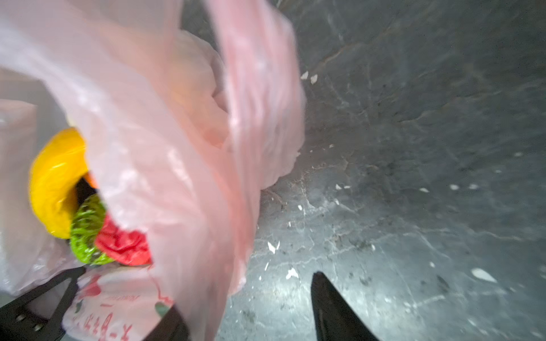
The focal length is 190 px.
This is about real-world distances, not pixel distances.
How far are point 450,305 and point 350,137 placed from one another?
0.110m

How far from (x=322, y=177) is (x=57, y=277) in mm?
356

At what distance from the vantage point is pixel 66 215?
0.181 meters

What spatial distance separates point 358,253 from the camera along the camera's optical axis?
0.133m

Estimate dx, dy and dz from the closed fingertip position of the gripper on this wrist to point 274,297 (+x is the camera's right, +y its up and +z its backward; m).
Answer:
(0.012, -0.052, -0.071)

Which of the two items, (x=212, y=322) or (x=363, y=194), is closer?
(x=212, y=322)

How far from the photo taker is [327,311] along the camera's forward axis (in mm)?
75

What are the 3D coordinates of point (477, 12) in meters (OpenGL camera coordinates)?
(0.113, 0.077, -0.100)

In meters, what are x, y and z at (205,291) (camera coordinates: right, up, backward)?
(-0.023, -0.047, -0.080)

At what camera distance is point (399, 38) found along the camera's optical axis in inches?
4.52

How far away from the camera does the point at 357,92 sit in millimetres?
127

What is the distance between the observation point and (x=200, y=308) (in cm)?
7.3

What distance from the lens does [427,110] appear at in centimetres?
11.1

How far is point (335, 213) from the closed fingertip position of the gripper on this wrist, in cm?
7.3

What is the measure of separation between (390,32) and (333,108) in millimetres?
50

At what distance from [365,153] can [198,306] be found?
123 millimetres

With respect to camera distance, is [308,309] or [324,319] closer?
[324,319]

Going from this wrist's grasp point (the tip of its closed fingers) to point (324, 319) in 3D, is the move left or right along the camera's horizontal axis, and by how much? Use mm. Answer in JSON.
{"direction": "right", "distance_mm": 27}

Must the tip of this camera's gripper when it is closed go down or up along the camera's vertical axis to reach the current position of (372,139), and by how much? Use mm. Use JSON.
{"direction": "up", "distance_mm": 70}

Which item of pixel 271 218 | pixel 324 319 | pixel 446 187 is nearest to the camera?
pixel 324 319

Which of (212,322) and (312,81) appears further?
(312,81)

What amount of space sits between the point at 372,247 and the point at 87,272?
340mm

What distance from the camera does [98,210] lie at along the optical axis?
0.182 m

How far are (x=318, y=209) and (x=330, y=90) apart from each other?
3.19 inches

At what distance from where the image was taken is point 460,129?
0.106 metres

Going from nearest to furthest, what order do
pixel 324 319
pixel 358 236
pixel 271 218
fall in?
pixel 324 319 → pixel 358 236 → pixel 271 218

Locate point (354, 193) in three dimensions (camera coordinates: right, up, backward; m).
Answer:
(0.065, -0.015, -0.132)
